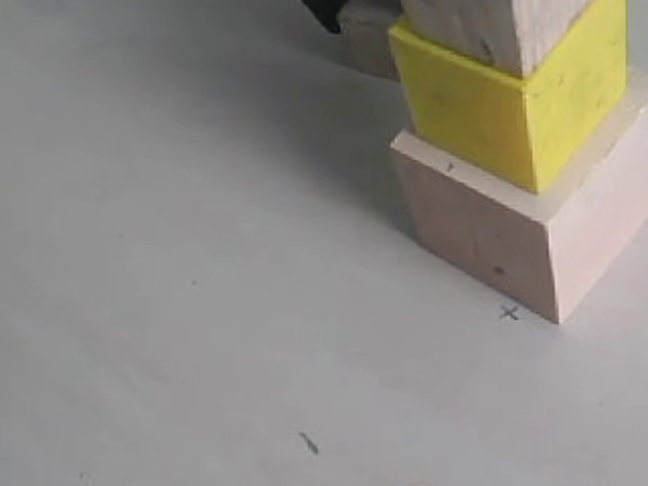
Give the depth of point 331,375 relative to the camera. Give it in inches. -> That's 17.9 inches.
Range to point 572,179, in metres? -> 0.381 metres, roughly.
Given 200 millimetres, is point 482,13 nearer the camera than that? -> no
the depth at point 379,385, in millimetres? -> Approximately 446 millimetres.
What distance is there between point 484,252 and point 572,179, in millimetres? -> Best guess: 65 millimetres.
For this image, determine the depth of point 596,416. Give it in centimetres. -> Its depth is about 41.2 centimetres.
